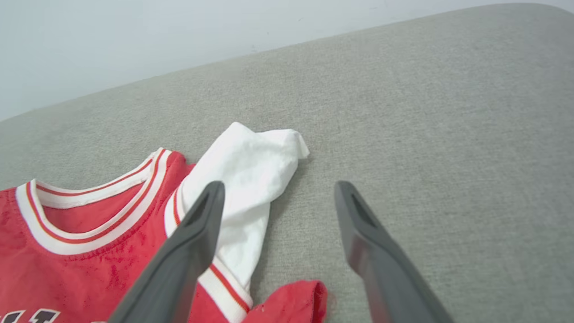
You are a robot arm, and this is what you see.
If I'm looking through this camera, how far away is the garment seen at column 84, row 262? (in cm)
20.5 cm
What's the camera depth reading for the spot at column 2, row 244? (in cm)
21.4 cm
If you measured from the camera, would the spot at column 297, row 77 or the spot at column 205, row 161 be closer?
the spot at column 205, row 161
